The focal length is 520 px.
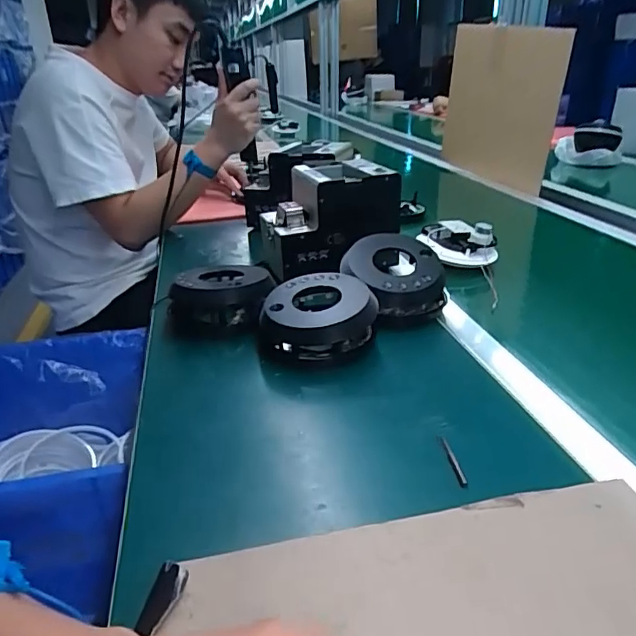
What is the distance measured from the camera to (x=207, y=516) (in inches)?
14.77

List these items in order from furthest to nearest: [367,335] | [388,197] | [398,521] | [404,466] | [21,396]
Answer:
1. [21,396]
2. [388,197]
3. [367,335]
4. [404,466]
5. [398,521]

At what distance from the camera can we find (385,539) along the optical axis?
13.87 inches

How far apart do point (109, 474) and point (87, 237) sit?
1.851 ft

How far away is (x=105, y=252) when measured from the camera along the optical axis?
109.8 centimetres

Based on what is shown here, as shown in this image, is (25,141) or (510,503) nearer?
(510,503)

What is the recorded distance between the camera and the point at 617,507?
36.7 cm

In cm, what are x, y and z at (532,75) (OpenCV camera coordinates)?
(52.5, -59.3, 127.8)

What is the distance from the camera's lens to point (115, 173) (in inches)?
36.54

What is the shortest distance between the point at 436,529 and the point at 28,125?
2.963 feet

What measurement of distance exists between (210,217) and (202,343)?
1.922ft

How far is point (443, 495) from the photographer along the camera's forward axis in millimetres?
384

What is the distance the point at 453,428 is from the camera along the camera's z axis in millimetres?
453

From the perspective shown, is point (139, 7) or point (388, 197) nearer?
point (388, 197)

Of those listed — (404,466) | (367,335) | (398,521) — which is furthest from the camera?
(367,335)

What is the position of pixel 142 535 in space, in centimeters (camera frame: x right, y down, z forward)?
(-12.0, 15.0, 35.9)

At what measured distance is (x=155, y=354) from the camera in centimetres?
58.1

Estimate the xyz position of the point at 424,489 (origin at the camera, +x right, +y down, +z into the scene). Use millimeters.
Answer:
(80, 129, 392)

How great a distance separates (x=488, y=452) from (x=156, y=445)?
0.895 ft

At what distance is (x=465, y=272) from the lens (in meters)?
0.792

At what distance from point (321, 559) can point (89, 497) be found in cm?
45.6

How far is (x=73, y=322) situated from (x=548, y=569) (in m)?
1.040

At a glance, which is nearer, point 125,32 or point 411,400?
point 411,400
